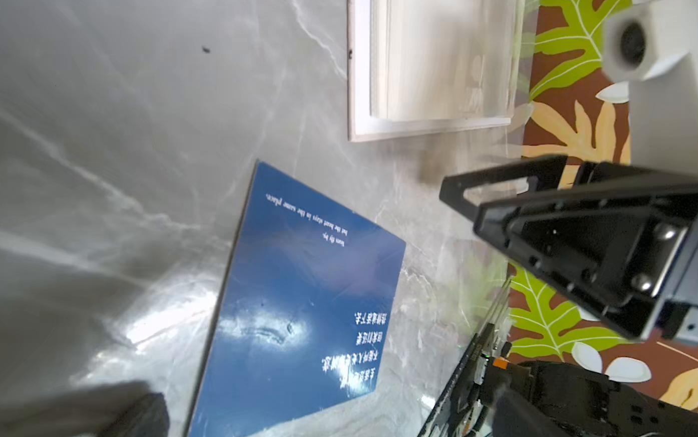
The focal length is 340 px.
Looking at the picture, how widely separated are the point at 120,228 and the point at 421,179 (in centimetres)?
19.8

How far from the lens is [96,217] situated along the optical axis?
0.076 meters

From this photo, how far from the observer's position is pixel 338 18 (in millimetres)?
144

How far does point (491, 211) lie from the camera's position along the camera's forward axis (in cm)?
16.0

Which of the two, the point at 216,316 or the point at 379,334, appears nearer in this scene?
the point at 216,316

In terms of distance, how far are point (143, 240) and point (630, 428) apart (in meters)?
0.489

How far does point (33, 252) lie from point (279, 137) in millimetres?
78

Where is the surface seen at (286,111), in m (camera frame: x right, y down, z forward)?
(-0.024, -0.037, 0.126)

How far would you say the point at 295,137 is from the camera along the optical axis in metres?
0.131

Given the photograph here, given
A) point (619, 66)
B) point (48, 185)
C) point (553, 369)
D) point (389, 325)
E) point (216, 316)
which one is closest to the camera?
point (48, 185)

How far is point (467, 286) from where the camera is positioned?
40.7 centimetres

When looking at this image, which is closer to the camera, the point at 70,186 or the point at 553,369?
the point at 70,186

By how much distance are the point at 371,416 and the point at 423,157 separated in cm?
16.9

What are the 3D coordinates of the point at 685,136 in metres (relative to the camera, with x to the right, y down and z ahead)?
(0.154, -0.035, 0.167)

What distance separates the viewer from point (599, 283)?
16.0 cm

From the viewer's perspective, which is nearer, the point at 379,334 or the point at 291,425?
the point at 291,425

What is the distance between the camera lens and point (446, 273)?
1.070 ft

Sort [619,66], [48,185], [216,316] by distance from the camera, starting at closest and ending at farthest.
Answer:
[48,185], [216,316], [619,66]

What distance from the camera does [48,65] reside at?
0.216 ft

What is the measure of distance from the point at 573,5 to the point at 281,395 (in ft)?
2.473

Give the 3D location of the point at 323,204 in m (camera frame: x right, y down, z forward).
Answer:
(-0.012, -0.006, 0.151)

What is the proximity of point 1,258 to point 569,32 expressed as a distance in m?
0.786

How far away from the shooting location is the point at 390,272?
0.222 metres
